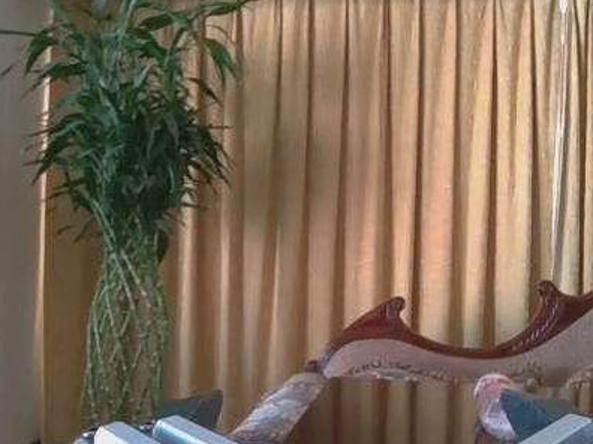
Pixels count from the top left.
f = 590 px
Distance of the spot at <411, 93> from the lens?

Approximately 280cm.

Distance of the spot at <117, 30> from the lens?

Approximately 225cm.

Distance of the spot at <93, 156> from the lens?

Approximately 219cm.

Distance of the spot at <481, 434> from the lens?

Approximately 75cm.

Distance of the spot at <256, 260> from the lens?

Approximately 289cm.

